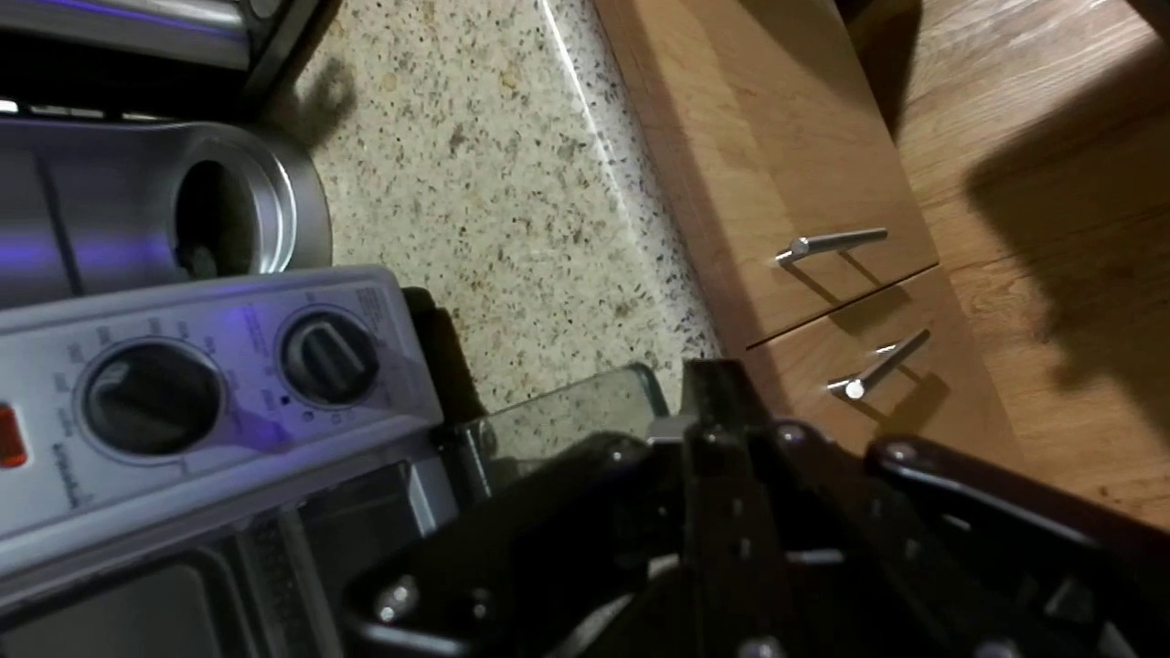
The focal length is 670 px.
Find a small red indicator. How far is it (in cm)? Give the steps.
Location: (12, 437)
Edges: (14, 410), (14, 467)
Size in pixels = 467 - 410 = 57 px
Actual size ≈ 1.7 cm
Depth = focal length · actual size / size in pixels = 670 · 1.7 / 57 = 20.0 cm
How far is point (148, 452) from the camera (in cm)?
22.0
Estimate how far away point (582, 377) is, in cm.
29.5
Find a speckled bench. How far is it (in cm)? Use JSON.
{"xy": [512, 211], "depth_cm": 30.5}
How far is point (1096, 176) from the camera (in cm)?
83.4
